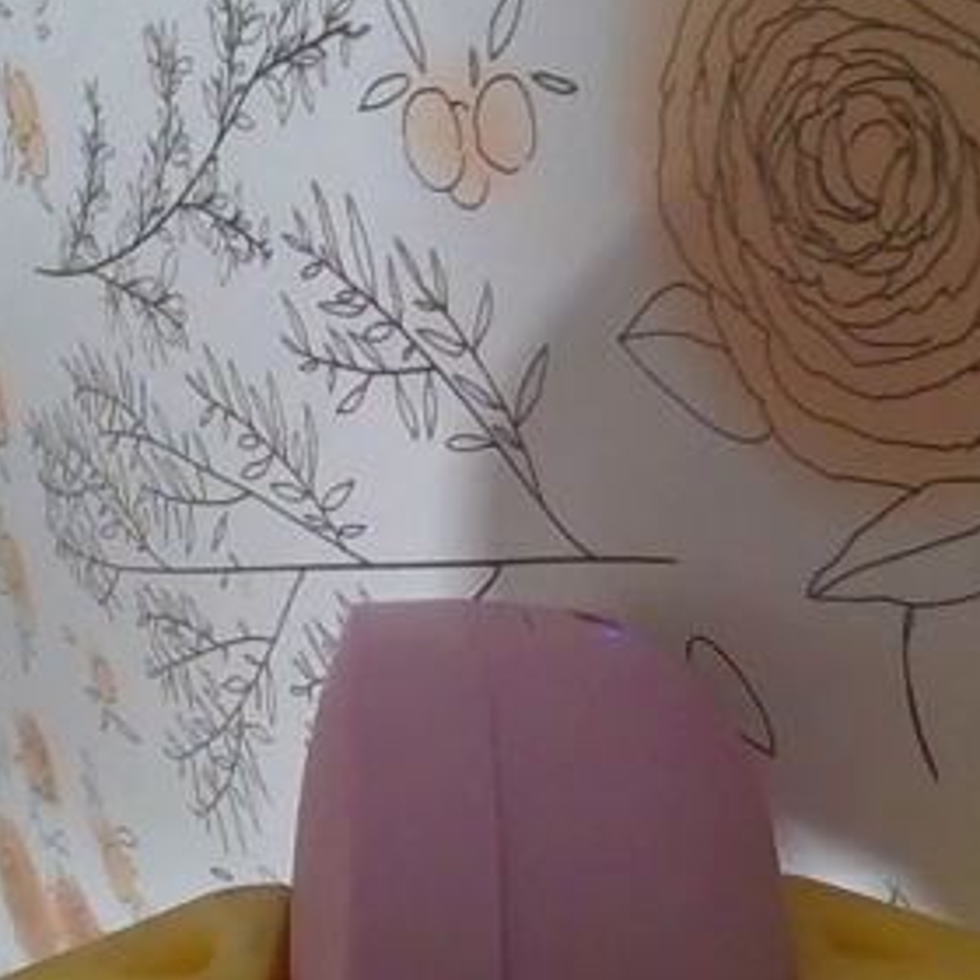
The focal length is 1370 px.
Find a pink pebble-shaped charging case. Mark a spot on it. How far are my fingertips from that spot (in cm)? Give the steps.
Where the fingertips would meet: at (517, 946), depth ≈ 9.3 cm
Pink pebble-shaped charging case: at (540, 943), depth ≈ 7.2 cm
Forward = object depth - fingertip depth = 7.2 - 9.3 = -2.1 cm
Right of the fingertips ≈ 0.1 cm
Down from the fingertips ≈ -0.8 cm
Distance = √(forward² + right² + down²) = √((-2.1)² + 0.1² + (-0.8)²) = 2.2 cm
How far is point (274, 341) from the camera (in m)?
0.156
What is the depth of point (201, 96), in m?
0.157
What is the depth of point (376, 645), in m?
0.088
